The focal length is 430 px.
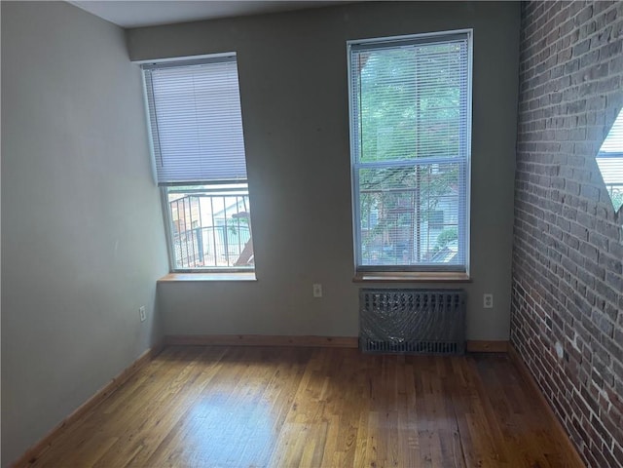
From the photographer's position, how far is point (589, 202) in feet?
6.27

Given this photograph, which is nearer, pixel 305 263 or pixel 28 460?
pixel 28 460

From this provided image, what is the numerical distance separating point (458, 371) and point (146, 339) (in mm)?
2321

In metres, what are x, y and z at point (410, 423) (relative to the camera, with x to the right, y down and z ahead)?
(0.55, 1.05, 2.39)

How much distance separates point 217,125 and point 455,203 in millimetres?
1889

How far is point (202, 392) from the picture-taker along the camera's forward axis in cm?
284

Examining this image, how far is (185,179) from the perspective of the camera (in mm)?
3471

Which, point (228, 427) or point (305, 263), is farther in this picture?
point (305, 263)

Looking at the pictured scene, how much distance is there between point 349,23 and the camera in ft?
9.71

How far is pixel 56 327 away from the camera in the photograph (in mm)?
2434

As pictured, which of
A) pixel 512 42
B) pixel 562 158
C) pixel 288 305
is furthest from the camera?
pixel 288 305

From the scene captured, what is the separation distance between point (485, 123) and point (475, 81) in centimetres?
29

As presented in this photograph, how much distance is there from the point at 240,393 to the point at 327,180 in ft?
5.20

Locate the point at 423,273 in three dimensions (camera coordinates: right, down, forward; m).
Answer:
(0.85, 0.30, 3.27)

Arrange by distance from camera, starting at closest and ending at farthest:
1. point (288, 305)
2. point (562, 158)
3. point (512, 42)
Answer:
point (562, 158)
point (512, 42)
point (288, 305)

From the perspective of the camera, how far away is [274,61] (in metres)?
3.09

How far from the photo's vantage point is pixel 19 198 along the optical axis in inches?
86.6

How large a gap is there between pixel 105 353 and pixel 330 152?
2061 mm

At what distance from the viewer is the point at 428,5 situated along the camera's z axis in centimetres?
286

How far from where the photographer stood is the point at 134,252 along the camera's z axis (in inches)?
125

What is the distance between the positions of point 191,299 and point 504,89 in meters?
2.80

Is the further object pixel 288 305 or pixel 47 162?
pixel 288 305

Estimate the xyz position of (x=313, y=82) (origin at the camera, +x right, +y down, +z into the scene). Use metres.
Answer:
(0.02, -1.08, 3.07)
